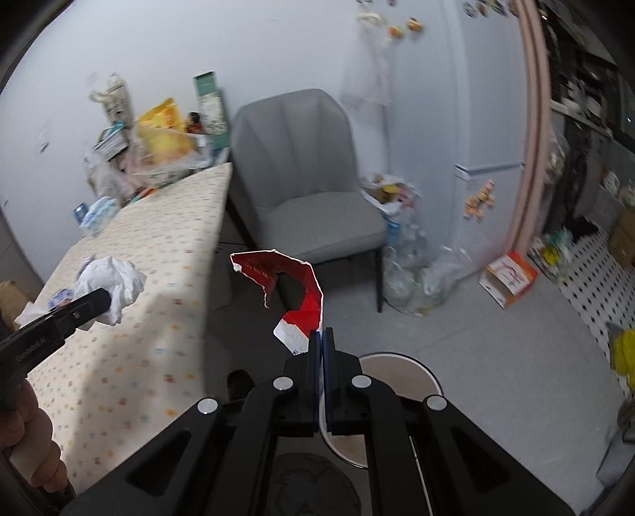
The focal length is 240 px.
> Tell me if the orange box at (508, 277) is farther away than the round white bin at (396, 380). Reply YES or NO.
YES
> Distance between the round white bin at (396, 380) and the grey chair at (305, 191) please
0.818 metres
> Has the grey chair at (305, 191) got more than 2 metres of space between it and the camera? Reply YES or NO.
NO
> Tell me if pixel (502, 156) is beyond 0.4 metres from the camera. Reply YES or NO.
YES
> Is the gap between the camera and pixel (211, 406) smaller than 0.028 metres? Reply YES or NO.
NO
